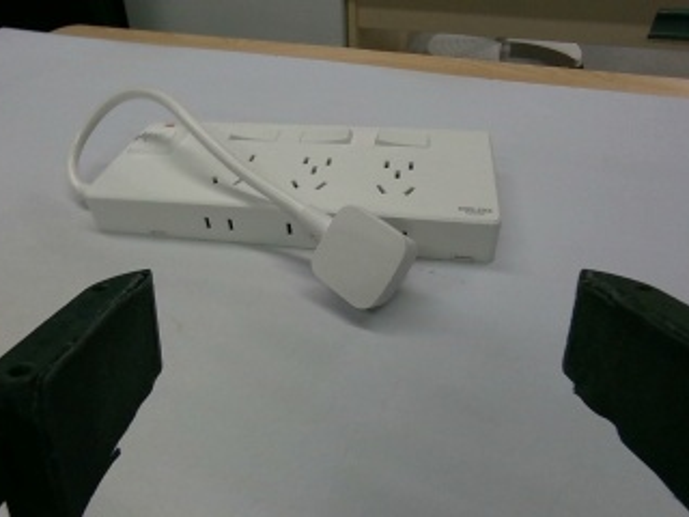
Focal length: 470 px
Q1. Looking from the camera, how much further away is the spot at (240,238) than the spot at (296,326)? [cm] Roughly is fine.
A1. 4

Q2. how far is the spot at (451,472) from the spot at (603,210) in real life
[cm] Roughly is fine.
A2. 17

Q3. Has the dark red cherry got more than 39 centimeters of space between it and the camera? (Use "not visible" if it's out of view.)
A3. not visible

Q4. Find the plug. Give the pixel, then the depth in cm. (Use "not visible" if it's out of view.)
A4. (362,257), 19 centimeters

